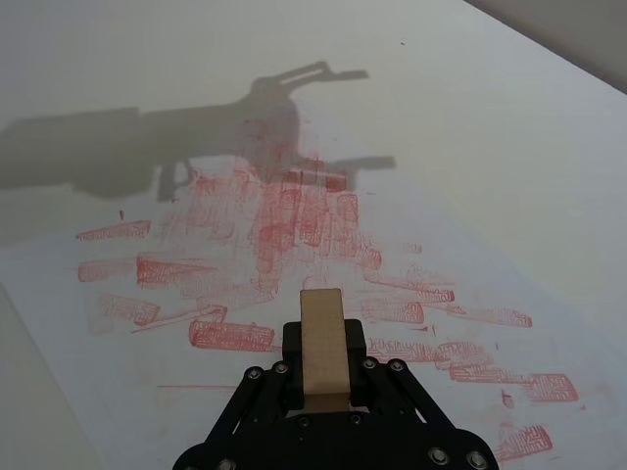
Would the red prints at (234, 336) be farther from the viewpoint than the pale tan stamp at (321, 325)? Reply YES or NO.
YES.
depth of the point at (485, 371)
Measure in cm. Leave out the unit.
17.9
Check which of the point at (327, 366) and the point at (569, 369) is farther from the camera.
point at (569, 369)
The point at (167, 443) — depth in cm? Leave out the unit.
16.0
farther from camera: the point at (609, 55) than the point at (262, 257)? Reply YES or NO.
YES.
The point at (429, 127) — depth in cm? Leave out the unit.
25.3
